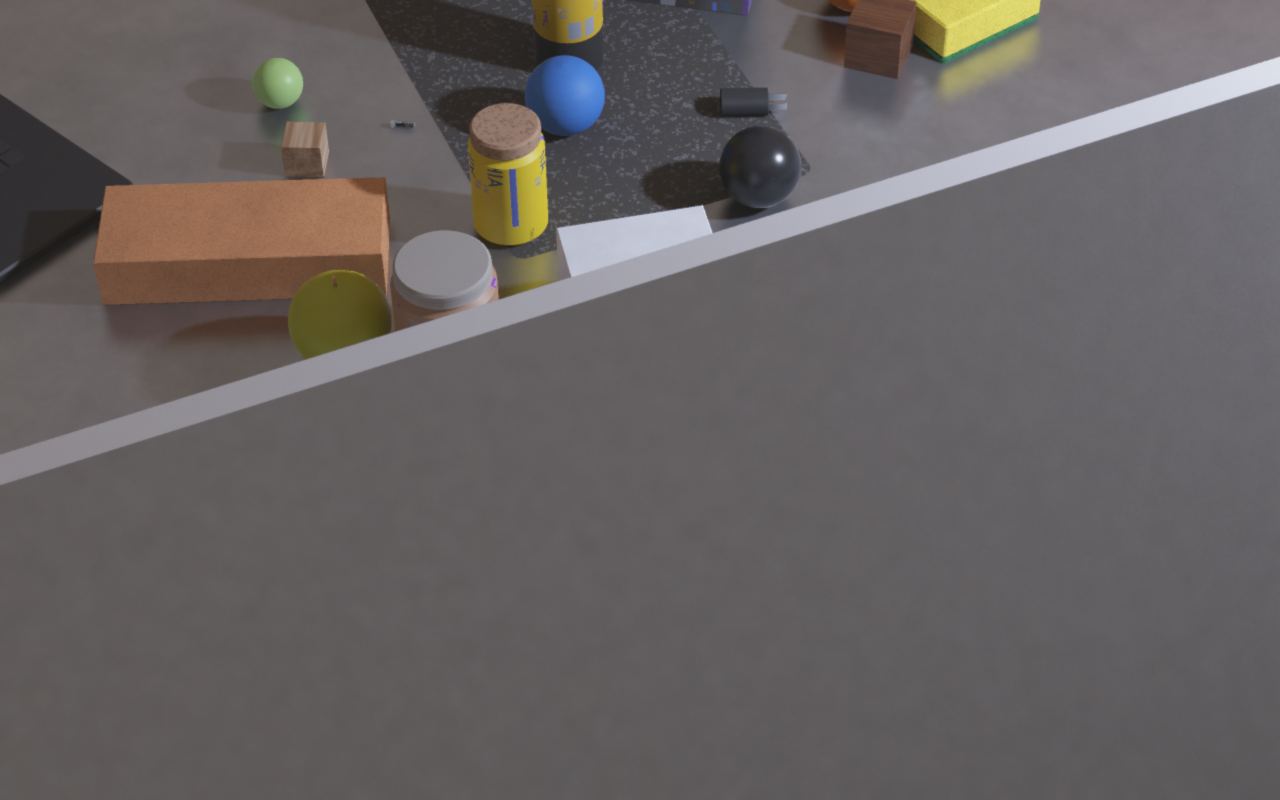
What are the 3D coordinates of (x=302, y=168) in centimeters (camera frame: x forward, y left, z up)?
(207.8, 27.9, 19.2)

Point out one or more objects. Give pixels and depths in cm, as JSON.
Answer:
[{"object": "jar", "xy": [508, 174], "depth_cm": 196.2}, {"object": "ball", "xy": [277, 83], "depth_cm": 211.4}]

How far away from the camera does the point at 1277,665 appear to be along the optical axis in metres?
1.940

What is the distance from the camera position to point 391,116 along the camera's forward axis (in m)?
2.137

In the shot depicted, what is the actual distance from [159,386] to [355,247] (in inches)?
7.30

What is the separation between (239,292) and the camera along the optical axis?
77.85 inches

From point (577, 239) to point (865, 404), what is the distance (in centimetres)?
45.7

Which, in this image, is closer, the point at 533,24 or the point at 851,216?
the point at 851,216

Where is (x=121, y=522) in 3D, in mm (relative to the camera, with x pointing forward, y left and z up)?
(1301, 269, -63)

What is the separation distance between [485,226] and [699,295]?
2.187 feet

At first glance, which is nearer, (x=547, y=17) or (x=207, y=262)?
(x=207, y=262)

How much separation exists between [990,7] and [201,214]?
70.2 centimetres

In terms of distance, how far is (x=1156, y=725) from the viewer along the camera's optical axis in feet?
6.314

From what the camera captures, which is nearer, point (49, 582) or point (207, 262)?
point (49, 582)

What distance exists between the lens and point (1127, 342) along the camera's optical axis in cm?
156.5

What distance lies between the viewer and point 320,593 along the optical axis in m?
1.406

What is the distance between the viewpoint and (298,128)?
207.7cm

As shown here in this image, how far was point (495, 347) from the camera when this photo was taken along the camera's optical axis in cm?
132.9
